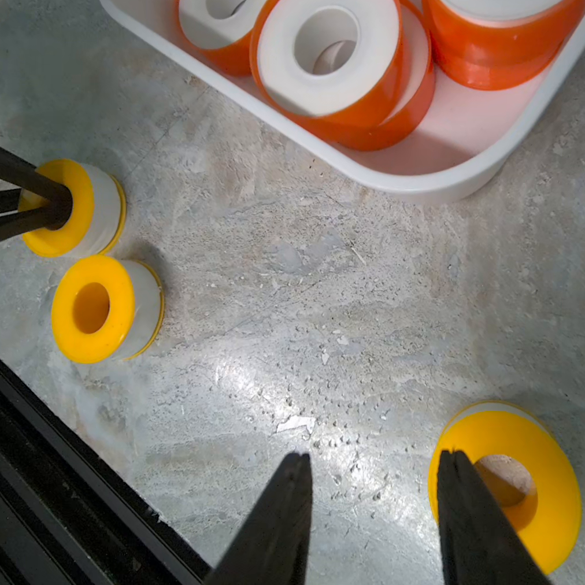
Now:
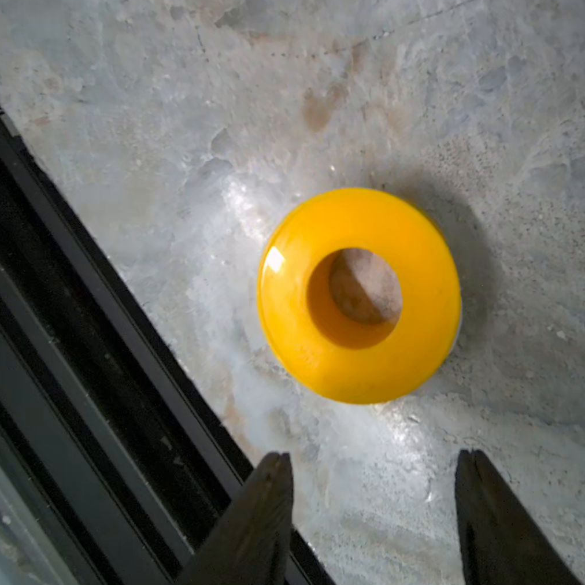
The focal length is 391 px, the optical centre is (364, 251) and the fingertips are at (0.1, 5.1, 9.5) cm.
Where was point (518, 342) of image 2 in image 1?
[196, 300]
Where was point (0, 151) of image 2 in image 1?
out of view
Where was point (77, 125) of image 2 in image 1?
out of view
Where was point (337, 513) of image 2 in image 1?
[143, 456]
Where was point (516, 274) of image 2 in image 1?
[185, 268]
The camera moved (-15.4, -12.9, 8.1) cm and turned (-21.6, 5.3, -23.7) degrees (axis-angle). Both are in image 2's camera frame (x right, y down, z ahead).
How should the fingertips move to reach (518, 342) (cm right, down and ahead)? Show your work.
Match in image 1: (196, 300)
Lens distortion: small
Without the rotation = (196, 300) rotated by (21.6, -5.3, 23.7) degrees = (166, 64)
Parallax in x = 166 − 518 = -352 px
Pixels from centre = 166 − 364 = -198 px
Depth = (focal length × move right − pixels from centre × move ahead) ÷ parallax = (391 × (-15.4) − (-198) × 8.1) ÷ (-352) = (-6021.4 − (-1603.8)) ÷ (-352) = -4417.6 ÷ (-352) = 12.6 cm
Right of the camera = (x − centre x) × depth ÷ focal length = (518 − 364) × 12.6 ÷ 391 = 5.0 cm
Down from the camera = (y − centre y) × depth ÷ focal length = (342 − 251) × 12.6 ÷ 391 = 2.9 cm
Offset = (right, down, depth) − fingertips = (5.0, 2.9, 12.6) − (0.1, 5.1, 9.5) = (4.9, -2.2, 3.1) cm
Between the fingers? no
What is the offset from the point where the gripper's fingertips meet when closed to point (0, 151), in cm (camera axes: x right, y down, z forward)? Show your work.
Match in image 1: out of view, so can't triangulate
Depth ≈ 15.0 cm
Right of the camera ≈ -14.1 cm
Down from the camera ≈ -3.6 cm
Offset = (right, down, depth) − fingertips = (-14.1, -3.6, 15.0) − (0.1, 5.1, 9.5) = (-14.2, -8.7, 5.5) cm
Between the fingers? no
